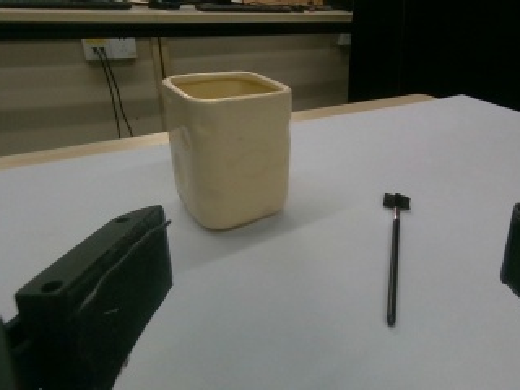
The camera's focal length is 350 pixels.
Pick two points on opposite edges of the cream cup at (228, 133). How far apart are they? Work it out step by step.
Real size ≈ 13.3 cm
Endpoints: (224, 73), (235, 227)
Size in the image = sqrt((235 - 224)^2 + (227 - 73)^2) = 154 px
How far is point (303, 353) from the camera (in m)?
0.198
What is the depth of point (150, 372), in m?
0.184
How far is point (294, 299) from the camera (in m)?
0.232
